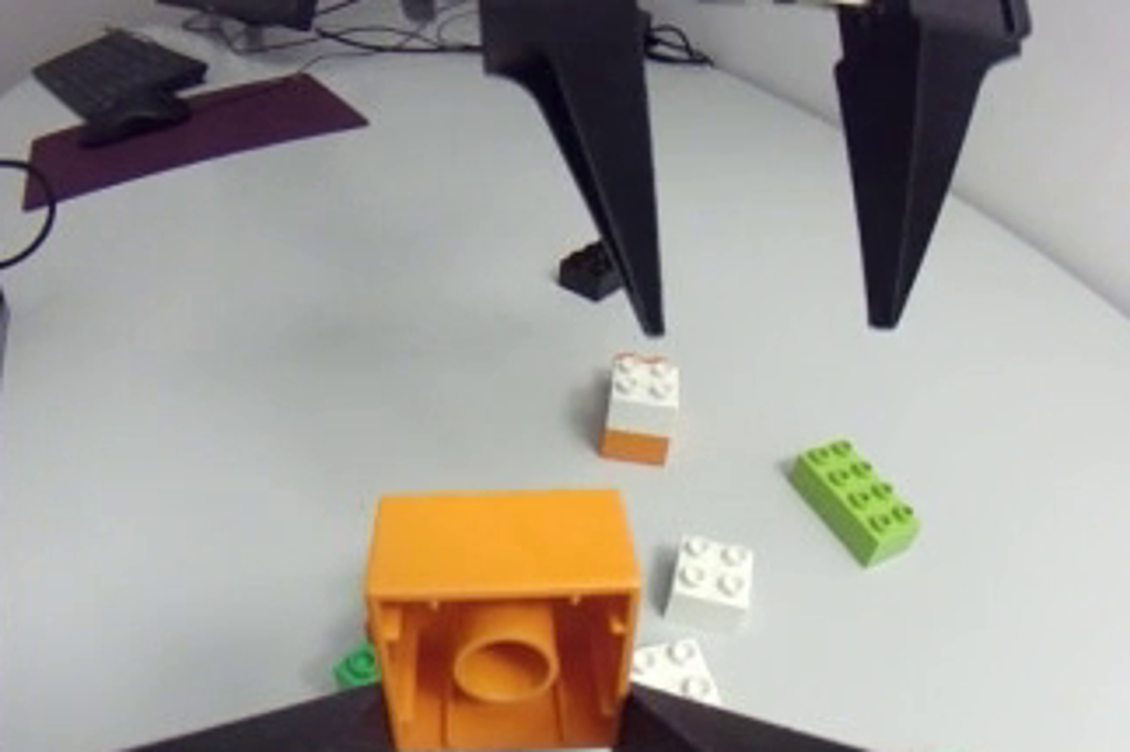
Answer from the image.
Operator: If someone pokes the right side of the white brick @ x=708, y=599 from the camera's perspective, does it slide farther or closer with respect to the orange brick @ x=498, y=578?
Robot: closer
Operator: If this photo were rotated 90 degrees clockwise, would the orange brick @ x=498, y=578 be above or below the green brick @ x=848, y=494?
Robot: above
Operator: In a re-render with exponential distance fog, which would show weaker contrast, the green brick @ x=848, y=494 or the orange brick @ x=498, y=578?
Robot: the green brick
Operator: A gripper starting at the camera moves straight at a fixed speed. Which of the orange brick @ x=498, y=578 or the white brick @ x=708, y=599 takes more time to reach?
Robot: the white brick
